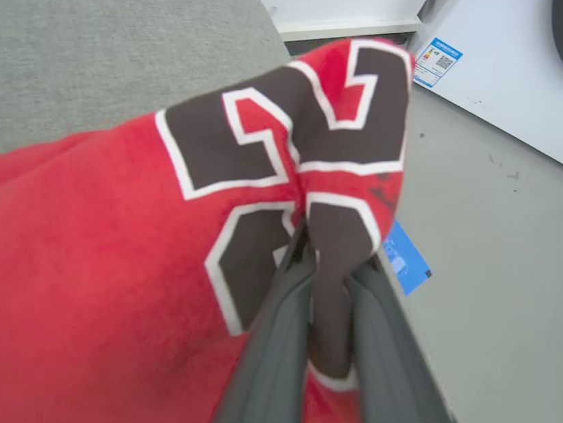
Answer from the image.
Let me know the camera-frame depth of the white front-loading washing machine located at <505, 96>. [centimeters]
Roughly 68.1 cm
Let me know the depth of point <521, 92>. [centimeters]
Roughly 65.6 cm
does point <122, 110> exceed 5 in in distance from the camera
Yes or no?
Yes
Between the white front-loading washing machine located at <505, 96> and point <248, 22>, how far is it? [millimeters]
Roughly 702 mm
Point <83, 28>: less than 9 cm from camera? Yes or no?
No
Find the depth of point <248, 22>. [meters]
Roughly 0.241 m
